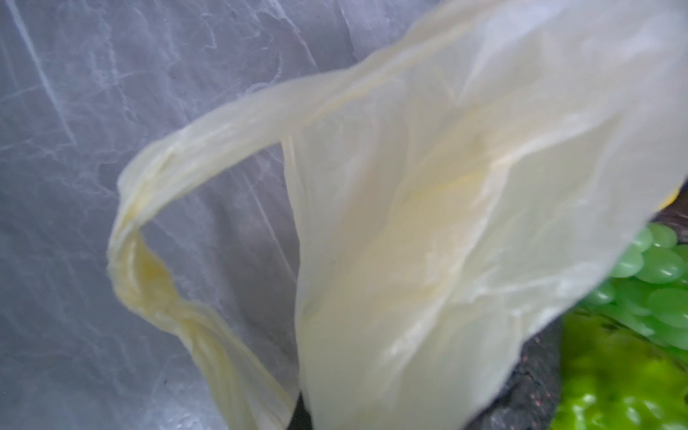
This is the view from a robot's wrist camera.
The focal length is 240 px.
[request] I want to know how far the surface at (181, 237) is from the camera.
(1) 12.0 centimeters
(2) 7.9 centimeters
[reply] (1) 12.0 centimeters
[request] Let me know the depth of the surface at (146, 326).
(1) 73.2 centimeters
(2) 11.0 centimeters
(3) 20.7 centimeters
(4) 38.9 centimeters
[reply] (2) 11.0 centimeters
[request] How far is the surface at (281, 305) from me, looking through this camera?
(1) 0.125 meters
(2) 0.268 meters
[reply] (1) 0.125 meters
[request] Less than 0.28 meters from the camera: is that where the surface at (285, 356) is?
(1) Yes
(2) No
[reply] (1) Yes
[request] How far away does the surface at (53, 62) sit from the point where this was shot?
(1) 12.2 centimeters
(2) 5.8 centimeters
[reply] (1) 12.2 centimeters
